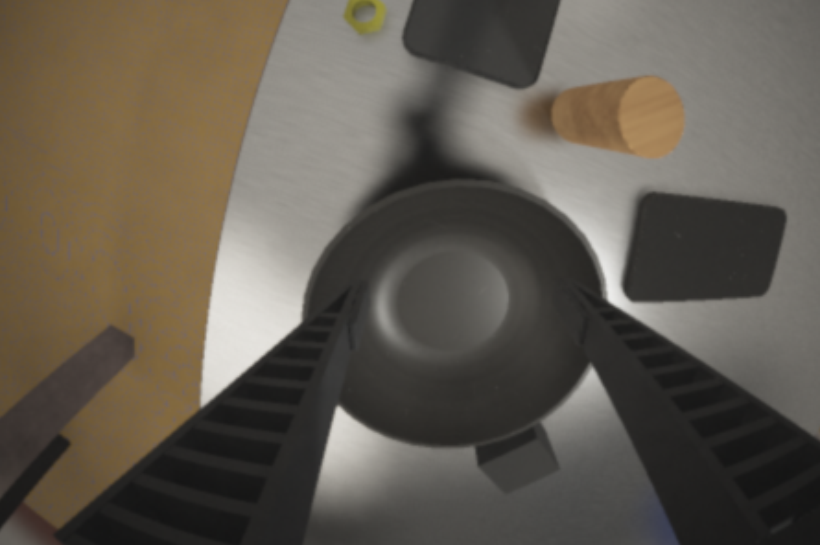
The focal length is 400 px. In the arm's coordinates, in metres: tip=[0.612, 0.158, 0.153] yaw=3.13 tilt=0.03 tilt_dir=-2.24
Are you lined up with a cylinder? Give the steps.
Cylinder: pixel (621, 116)
Where the gripper would land: (442, 213)
Offset right in the image ~ 0.062 m
Offset up in the image ~ 0.050 m
Image right, in the arm's axes = (cos(yaw), sin(yaw)) = (cos(3.13), sin(3.13)) = (-1.000, 0.012)
Image up, in the arm's axes = (-sin(yaw), cos(yaw)) = (-0.012, -1.000)
Move = offset right * image right + offset up * image up = 0.062 * (-1.000, 0.012) + 0.050 * (-0.012, -1.000) = (-0.063, -0.049) m
Target = tip + move = (0.612, 0.158) + (-0.063, -0.049) = (0.549, 0.109) m
Distance to move = sqrt((-0.063)**2 + (-0.049)**2) = 0.080 m
Lined up (within 0.02 m)? 0.080 >= 0.02, so no
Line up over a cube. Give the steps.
Cube: pixel (518, 459)
Where the gripper would land: (442, 213)
Offset right in the image ~ 0.049 m
Offset up in the image ~ -0.152 m
Image right, in the arm's axes = (cos(yaw), sin(yaw)) = (cos(3.13), sin(3.13)) = (-1.000, 0.012)
Image up, in the arm's axes = (-sin(yaw), cos(yaw)) = (-0.012, -1.000)
Move = offset right * image right + offset up * image up = 0.049 * (-1.000, 0.012) + (-0.152) * (-0.012, -1.000) = (-0.047, 0.153) m
Target = tip + move = (0.612, 0.158) + (-0.047, 0.153) = (0.565, 0.311) m
Distance to move = sqrt((-0.047)**2 + 0.153**2) = 0.160 m
Lined up to begin with (within 0.02 m)? 0.160 >= 0.02, so no
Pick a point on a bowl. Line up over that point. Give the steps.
Bowl: pixel (459, 312)
Where the gripper would land: (442, 213)
Offset right in the image ~ 0.012 m
Offset up in the image ~ -0.062 m
Image right, in the arm's axes = (cos(yaw), sin(yaw)) = (cos(3.13), sin(3.13)) = (-1.000, 0.012)
Image up, in the arm's axes = (-sin(yaw), cos(yaw)) = (-0.012, -1.000)
Move = offset right * image right + offset up * image up = 0.012 * (-1.000, 0.012) + (-0.062) * (-0.012, -1.000) = (-0.011, 0.062) m
Target = tip + move = (0.612, 0.158) + (-0.011, 0.062) = (0.601, 0.220) m
Distance to move = sqrt((-0.011)**2 + 0.062**2) = 0.063 m
Lined up to begin with (within 0.02 m)? 0.063 >= 0.02, so no
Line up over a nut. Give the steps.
Nut: pixel (365, 2)
Where the gripper would land: (442, 213)
Offset right in the image ~ -0.037 m
Offset up in the image ~ 0.110 m
Image right, in the arm's axes = (cos(yaw), sin(yaw)) = (cos(3.13), sin(3.13)) = (-1.000, 0.012)
Image up, in the arm's axes = (-sin(yaw), cos(yaw)) = (-0.012, -1.000)
Move = offset right * image right + offset up * image up = -0.037 * (-1.000, 0.012) + 0.110 * (-0.012, -1.000) = (0.036, -0.110) m
Target = tip + move = (0.612, 0.158) + (0.036, -0.110) = (0.648, 0.048) m
Distance to move = sqrt(0.036**2 + (-0.110)**2) = 0.116 m
Lined up to begin with (within 0.02 m)? 0.116 >= 0.02, so no
